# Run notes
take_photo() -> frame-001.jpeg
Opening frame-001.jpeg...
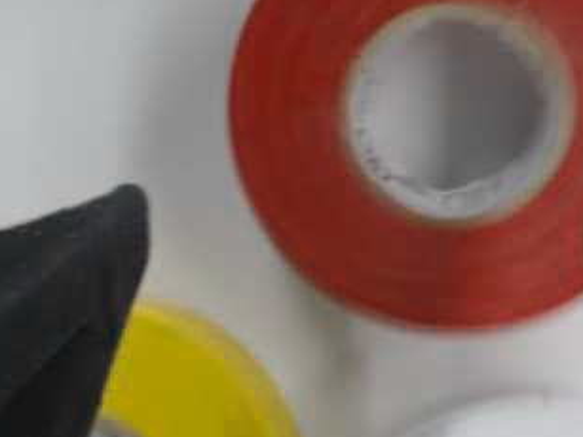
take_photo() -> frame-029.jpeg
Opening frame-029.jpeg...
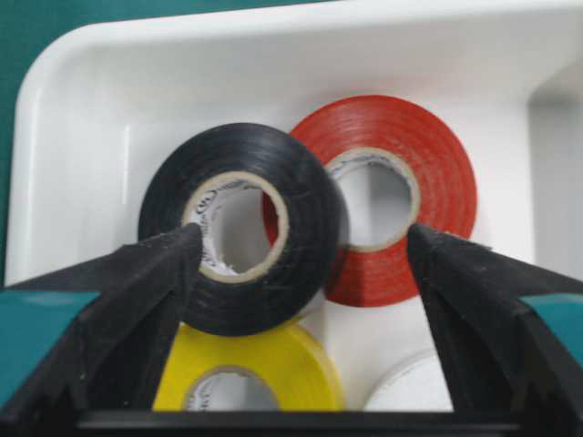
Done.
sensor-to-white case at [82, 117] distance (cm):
23.8
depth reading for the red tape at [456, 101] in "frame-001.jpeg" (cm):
22.0
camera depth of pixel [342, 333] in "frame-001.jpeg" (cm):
22.2
